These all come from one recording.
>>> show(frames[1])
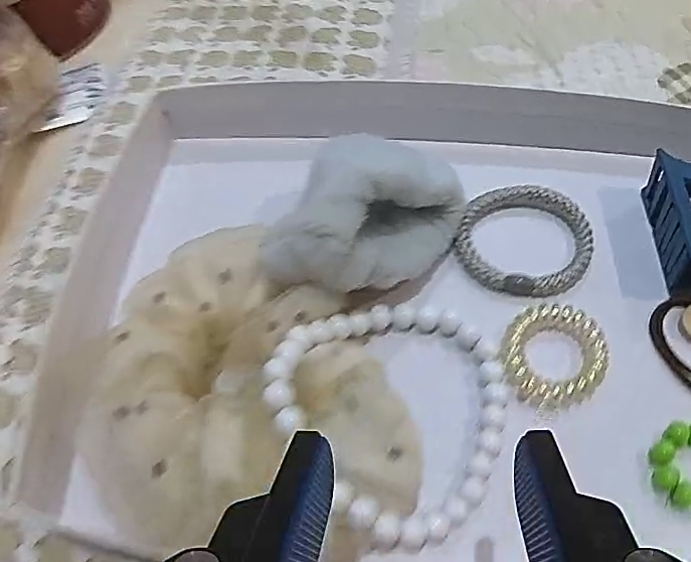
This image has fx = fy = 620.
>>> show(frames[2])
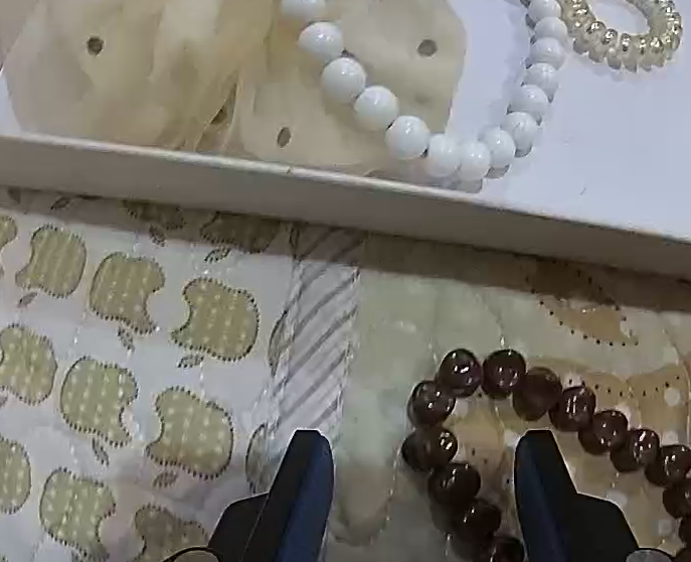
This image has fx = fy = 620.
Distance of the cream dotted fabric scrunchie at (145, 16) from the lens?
127 millimetres
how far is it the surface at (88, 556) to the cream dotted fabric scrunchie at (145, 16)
120 millimetres
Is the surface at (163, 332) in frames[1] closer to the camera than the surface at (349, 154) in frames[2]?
Nope
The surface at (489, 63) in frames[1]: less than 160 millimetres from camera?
Nope
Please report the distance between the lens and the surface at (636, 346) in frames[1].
227 millimetres
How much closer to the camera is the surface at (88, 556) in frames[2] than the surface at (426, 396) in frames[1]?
107 millimetres
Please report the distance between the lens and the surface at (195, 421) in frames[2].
130 millimetres
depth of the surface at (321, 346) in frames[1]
209 millimetres
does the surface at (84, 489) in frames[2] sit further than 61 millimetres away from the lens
Yep
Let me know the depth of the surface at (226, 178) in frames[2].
120 millimetres
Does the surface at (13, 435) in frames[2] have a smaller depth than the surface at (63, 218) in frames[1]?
Yep
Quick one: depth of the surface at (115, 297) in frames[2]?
139 millimetres
